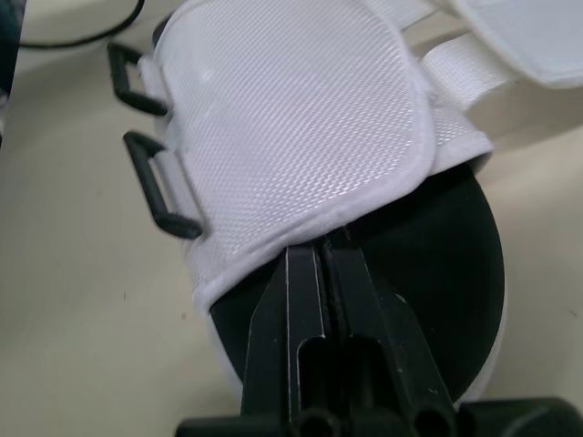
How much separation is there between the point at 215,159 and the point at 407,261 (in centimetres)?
6.3

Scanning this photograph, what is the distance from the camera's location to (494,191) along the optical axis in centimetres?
12.3

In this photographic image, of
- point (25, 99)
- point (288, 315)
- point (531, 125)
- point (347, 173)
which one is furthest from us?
point (25, 99)

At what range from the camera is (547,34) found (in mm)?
118

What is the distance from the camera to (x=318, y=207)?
90 mm

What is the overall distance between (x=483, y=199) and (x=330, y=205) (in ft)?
0.158

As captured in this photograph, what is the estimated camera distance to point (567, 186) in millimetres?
121

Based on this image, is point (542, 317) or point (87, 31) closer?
point (542, 317)

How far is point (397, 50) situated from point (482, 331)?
3.47 inches

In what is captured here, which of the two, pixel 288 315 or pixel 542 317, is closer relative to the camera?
pixel 288 315

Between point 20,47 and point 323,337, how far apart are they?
0.924ft

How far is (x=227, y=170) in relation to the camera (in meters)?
0.104

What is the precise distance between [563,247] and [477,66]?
0.221ft

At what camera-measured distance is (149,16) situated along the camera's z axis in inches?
9.19

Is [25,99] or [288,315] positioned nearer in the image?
[288,315]

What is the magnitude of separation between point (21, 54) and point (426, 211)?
266 millimetres

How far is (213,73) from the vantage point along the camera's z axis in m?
0.121

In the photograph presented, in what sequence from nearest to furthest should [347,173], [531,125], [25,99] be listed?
[347,173] → [531,125] → [25,99]

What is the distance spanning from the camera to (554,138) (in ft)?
0.439

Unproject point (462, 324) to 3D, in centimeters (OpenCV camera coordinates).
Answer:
(4.3, 2.6, 9.0)

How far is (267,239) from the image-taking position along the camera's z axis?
0.090m

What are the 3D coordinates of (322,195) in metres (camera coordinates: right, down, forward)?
(0.007, -0.006, 0.092)

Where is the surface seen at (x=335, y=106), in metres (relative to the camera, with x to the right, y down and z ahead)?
(0.013, -0.034, 0.107)
